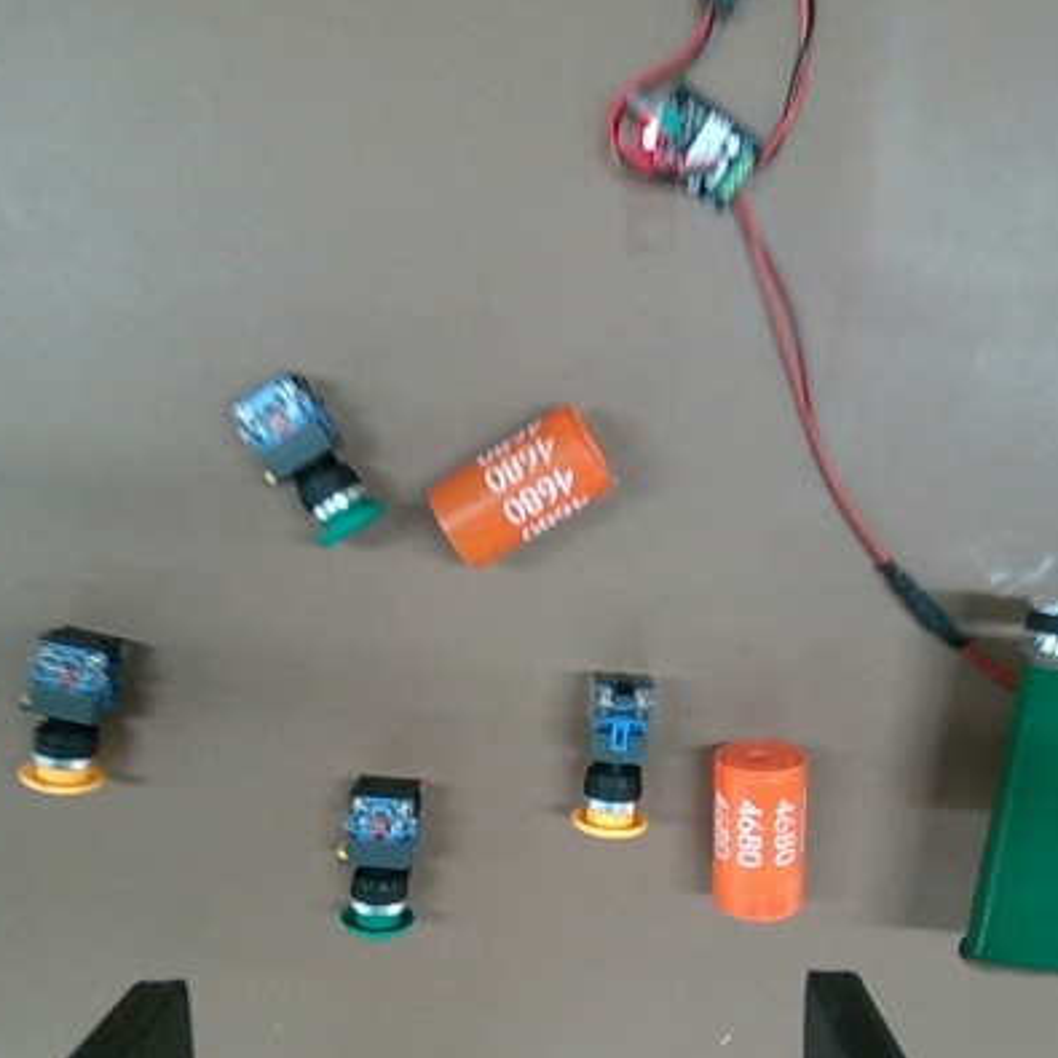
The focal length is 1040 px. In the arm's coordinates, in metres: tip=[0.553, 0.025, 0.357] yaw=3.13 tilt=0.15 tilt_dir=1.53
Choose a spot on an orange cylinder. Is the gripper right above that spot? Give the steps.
Orange cylinder: pixel (542, 475)
Spot straight below the gripper: (552, 554)
Error right in the image ~ -0.003 m
Error up in the image ~ 0.044 m
Image right, in the arm's axes = (cos(yaw), sin(yaw)) = (cos(3.13), sin(3.13)) = (-1.000, 0.012)
Image up, in the arm's axes = (-sin(yaw), cos(yaw)) = (-0.012, -1.000)
Move = error right * image right + error up * image up = -0.003 * (-1.000, 0.012) + 0.044 * (-0.012, -1.000) = (0.002, -0.044) m
Goal = tip + move = (0.553, 0.025) + (0.002, -0.044) = (0.555, -0.019) m
Distance to move = sqrt(0.002**2 + (-0.044)**2) = 0.044 m
Lined up (within 0.02 m)? 0.044 >= 0.02, so no
